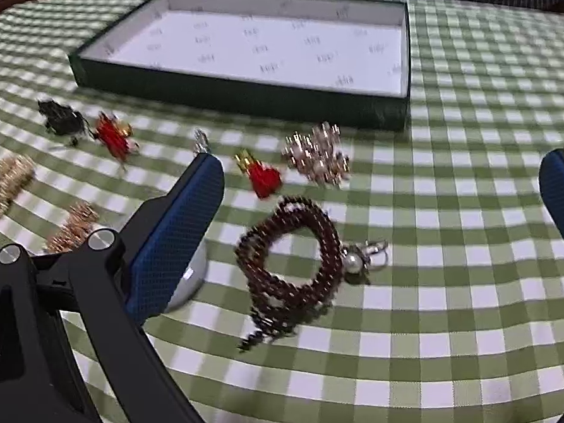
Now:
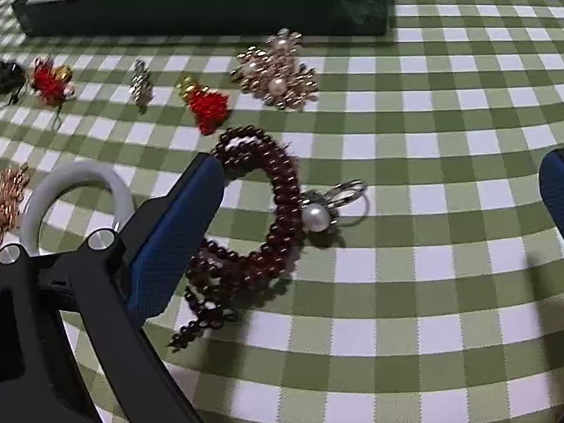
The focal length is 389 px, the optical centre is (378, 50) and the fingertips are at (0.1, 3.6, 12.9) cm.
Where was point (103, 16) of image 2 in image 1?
[157, 84]
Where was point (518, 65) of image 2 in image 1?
[503, 162]
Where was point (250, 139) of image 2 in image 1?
[301, 205]
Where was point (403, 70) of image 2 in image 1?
[414, 161]
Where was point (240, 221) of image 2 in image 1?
[292, 263]
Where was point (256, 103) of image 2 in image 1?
[302, 179]
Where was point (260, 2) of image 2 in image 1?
[302, 97]
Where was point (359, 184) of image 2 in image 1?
[382, 243]
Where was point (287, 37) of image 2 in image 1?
[328, 130]
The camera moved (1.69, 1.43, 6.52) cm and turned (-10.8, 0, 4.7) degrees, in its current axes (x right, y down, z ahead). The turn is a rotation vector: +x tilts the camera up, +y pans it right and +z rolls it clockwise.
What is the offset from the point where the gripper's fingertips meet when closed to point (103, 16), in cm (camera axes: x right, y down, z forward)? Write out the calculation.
In image 1: (157, 84)
Lens distortion: too large to triangulate
Depth ≈ 22.6 cm
Right of the camera ≈ -19.7 cm
Down from the camera ≈ -2.4 cm
Offset = (right, down, depth) − fingertips = (-19.7, -2.4, 22.6) − (0.1, 3.6, 12.9) = (-19.8, -6.0, 9.7) cm
Between the fingers? no
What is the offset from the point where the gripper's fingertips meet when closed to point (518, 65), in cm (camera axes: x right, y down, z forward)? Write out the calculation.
In image 1: (503, 162)
Lens distortion: too large to triangulate
Depth ≈ 21.4 cm
Right of the camera ≈ 8.1 cm
Down from the camera ≈ 0.9 cm
Offset = (right, down, depth) − fingertips = (8.1, 0.9, 21.4) − (0.1, 3.6, 12.9) = (8.0, -2.7, 8.5) cm
Between the fingers? no
